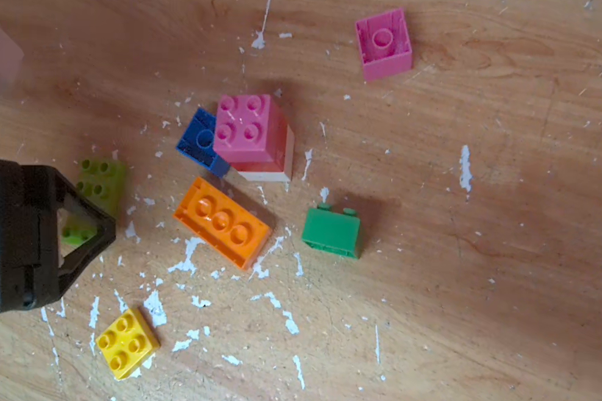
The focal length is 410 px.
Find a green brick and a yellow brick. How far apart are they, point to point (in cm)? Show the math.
Green brick: at (332, 236), depth ≈ 23.6 cm
Yellow brick: at (126, 340), depth ≈ 27.4 cm
Offset across the image ≈ 15.1 cm
Depth offset = 27.4 - 23.6 = 3.8 cm
Distance = sqrt(offset across the image^2 + depth offset^2) = sqrt(15.1^2 + 3.8^2) = 15.6 cm
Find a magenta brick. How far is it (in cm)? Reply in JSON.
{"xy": [384, 44], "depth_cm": 27.3}
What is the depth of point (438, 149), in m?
0.266
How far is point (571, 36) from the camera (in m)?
0.263
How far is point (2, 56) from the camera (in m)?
0.210
